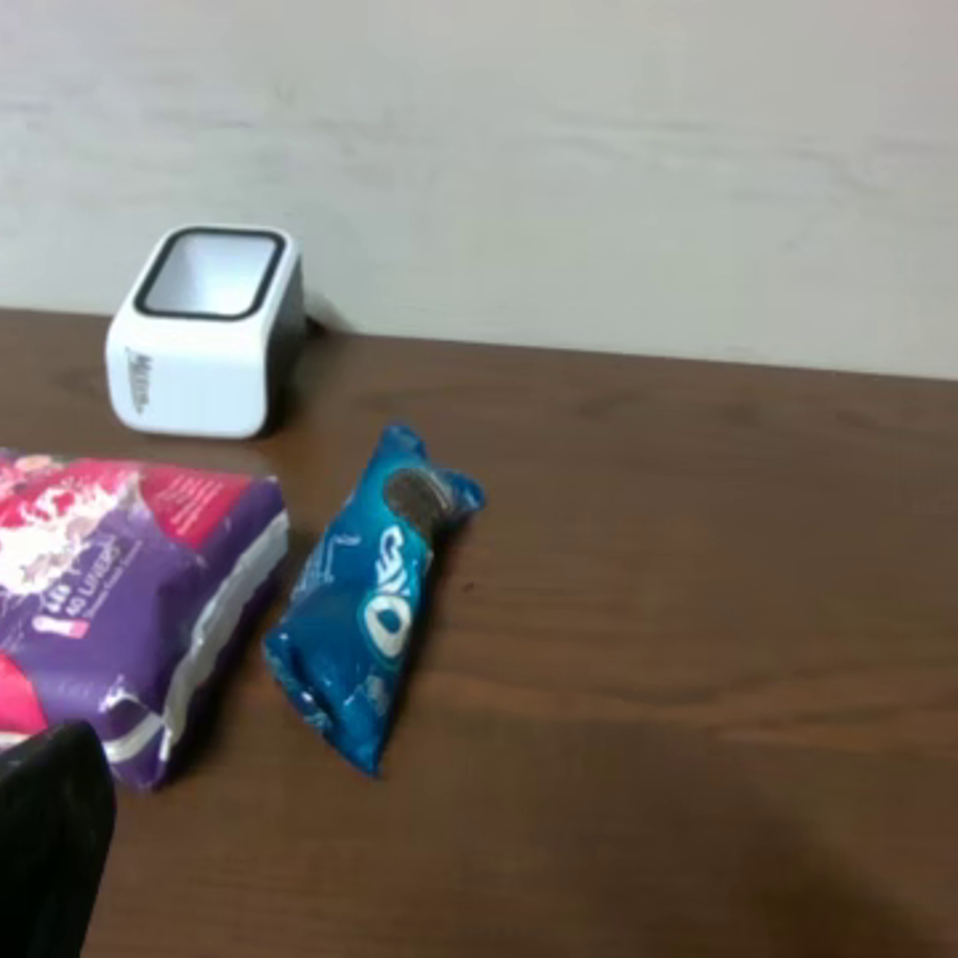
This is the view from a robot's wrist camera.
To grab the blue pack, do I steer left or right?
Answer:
left
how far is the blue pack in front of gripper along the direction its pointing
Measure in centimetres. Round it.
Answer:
about 18 centimetres
